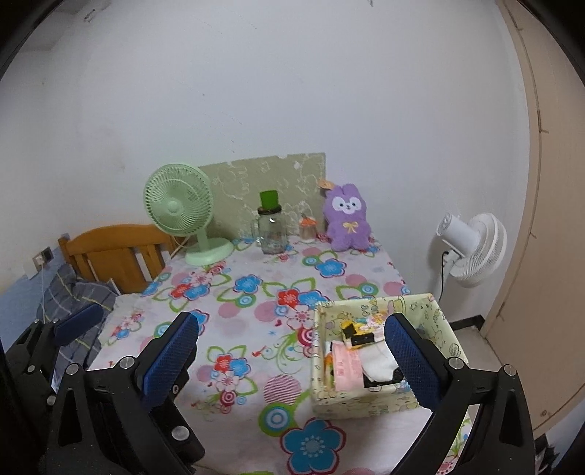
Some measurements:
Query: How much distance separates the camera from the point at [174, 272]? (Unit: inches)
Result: Close to 25.0 in.
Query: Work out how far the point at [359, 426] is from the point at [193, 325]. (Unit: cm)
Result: Roughly 27.4 cm in a straight line.
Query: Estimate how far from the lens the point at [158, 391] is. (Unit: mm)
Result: The point at [158, 391] sits about 62 mm away.
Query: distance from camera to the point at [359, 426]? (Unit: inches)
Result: 8.8 in from the camera.
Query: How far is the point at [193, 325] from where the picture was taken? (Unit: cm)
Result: 10.2 cm.
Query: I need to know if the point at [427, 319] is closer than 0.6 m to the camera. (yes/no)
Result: yes
